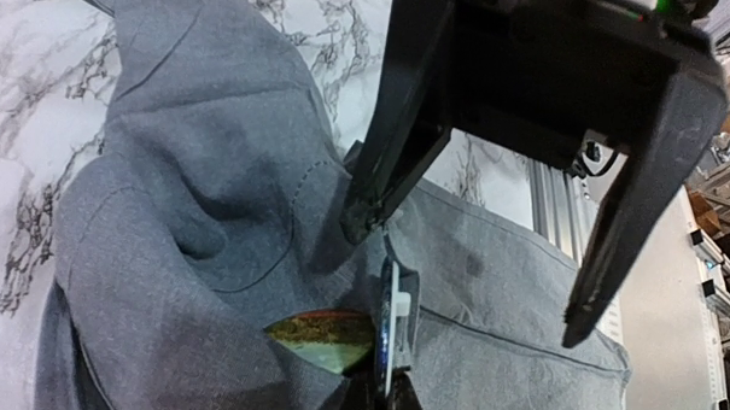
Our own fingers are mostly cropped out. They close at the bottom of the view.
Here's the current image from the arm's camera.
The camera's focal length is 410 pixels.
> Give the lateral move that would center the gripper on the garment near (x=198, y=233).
Looks like 0.083 m left.
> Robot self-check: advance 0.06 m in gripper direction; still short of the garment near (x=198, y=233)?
yes
